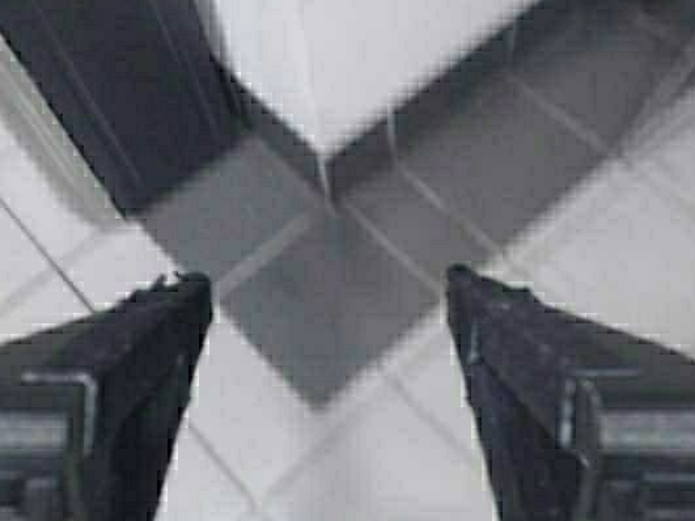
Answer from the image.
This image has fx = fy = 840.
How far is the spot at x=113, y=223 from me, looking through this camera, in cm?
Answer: Approx. 147.5 centimeters.
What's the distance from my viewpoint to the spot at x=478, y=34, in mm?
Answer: Approx. 1327 millimeters.
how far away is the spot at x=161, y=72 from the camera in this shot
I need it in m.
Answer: Approx. 1.259 meters.
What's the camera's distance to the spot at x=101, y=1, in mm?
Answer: Approx. 1088 millimeters.
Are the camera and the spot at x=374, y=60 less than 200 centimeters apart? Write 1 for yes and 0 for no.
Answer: 1
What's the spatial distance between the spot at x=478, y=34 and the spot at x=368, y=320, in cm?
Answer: Approx. 49.1 centimeters.
